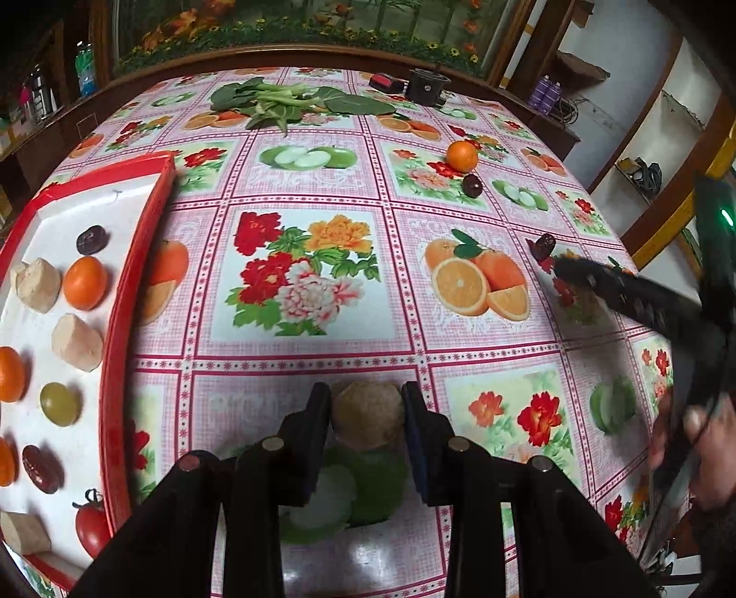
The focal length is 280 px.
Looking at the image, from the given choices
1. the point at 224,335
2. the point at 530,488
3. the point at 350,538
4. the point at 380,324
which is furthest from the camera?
the point at 380,324

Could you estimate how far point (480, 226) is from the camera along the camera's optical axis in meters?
0.217

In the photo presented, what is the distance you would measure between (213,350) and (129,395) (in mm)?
56

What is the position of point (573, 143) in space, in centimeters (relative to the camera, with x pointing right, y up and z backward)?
(116.3, 96.5, -101.7)

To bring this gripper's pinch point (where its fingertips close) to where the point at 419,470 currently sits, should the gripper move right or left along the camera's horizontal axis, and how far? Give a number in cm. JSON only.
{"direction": "right", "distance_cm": 1.7}

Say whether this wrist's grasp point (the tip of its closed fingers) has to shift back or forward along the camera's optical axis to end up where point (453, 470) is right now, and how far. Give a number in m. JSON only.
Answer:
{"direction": "back", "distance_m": 0.059}

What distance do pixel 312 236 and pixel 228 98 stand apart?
29.9cm

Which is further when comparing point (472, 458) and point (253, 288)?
point (253, 288)

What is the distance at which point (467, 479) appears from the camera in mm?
63

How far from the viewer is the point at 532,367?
0.160 m

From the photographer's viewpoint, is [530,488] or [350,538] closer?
[530,488]

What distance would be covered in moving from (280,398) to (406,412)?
0.058 m

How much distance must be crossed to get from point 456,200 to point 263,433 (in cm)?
23.2

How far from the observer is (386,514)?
0.105 meters

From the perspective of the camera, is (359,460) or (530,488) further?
(359,460)

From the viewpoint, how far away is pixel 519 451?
13.1 cm

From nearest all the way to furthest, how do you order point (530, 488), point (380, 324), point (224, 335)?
point (530, 488) → point (224, 335) → point (380, 324)

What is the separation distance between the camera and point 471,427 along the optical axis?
5.26 inches

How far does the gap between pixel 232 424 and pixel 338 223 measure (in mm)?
139

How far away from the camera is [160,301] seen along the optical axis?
131 mm

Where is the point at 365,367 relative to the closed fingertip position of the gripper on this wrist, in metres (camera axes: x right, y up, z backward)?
(0.001, 0.010, -0.008)

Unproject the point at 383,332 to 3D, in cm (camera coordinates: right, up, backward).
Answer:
(1.0, -0.8, -15.1)

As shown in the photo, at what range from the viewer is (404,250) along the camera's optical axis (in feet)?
0.600

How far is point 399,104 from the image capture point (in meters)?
0.347

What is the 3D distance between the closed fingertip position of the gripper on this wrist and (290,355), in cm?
3.9

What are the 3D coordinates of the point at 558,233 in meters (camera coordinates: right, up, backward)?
(0.216, 0.093, -0.251)

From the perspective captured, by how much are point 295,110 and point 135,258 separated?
10.12 inches
